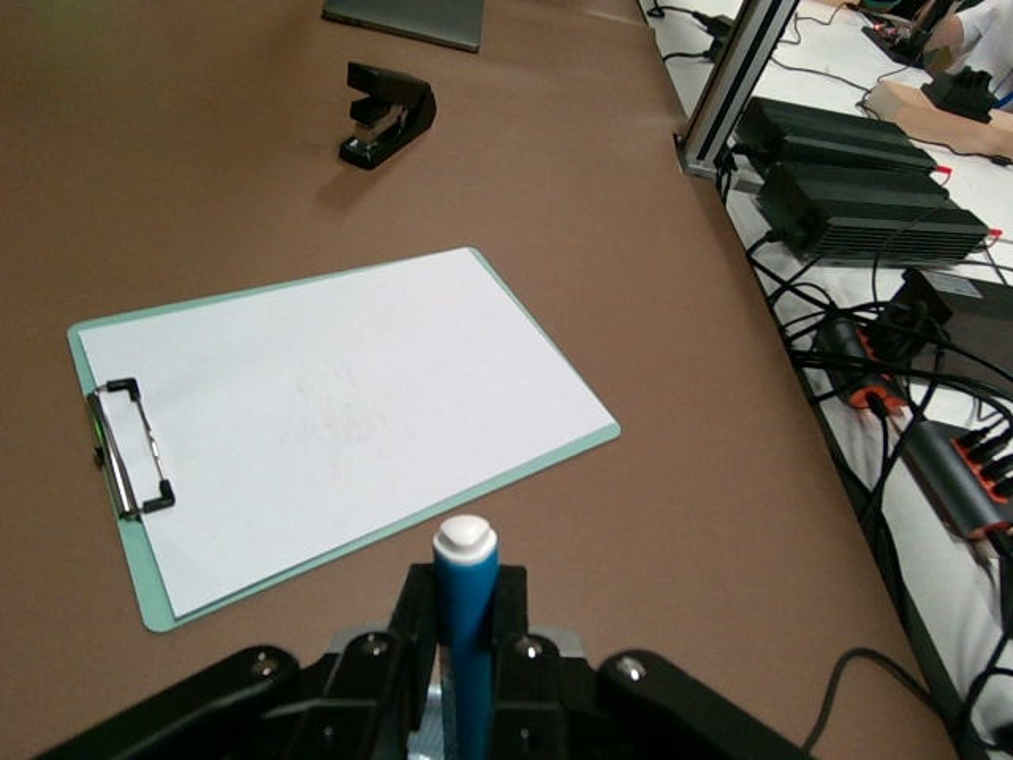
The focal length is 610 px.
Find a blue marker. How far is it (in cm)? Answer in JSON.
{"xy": [466, 610], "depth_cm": 14.1}
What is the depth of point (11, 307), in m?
0.395
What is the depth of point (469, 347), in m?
0.463
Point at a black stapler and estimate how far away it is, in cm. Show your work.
Pixel: (385, 114)
Edges: (384, 161), (393, 71)
Span in the image = sqrt((393 - 384)**2 + (161 - 71)**2) = 90 px
Actual span ~ 8.3 cm
Depth = focal length * actual span / span in the image = 610 * 8.3 / 90 = 56.3 cm
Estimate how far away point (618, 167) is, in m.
0.713
